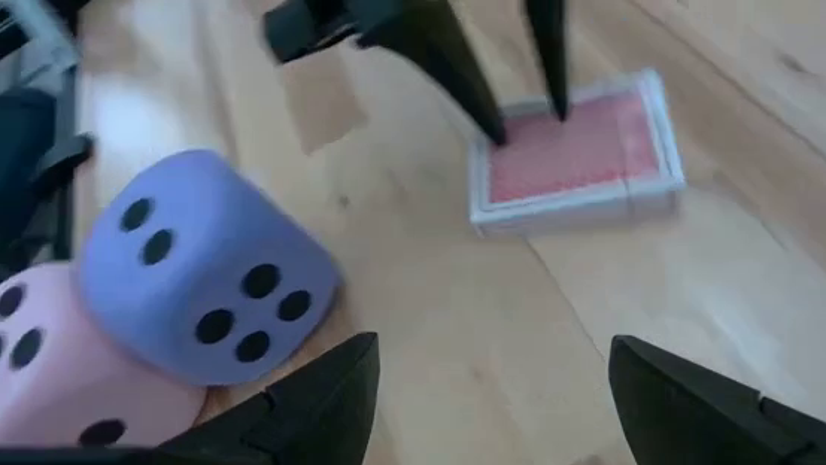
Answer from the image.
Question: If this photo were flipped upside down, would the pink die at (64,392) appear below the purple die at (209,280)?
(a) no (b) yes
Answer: a

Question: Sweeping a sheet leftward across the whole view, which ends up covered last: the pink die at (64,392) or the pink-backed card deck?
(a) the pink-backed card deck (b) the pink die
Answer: b

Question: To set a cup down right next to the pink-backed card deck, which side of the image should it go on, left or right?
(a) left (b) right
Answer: b

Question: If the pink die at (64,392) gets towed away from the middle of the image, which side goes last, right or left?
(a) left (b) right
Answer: b

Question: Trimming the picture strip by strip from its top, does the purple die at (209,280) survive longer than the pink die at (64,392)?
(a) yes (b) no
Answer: b

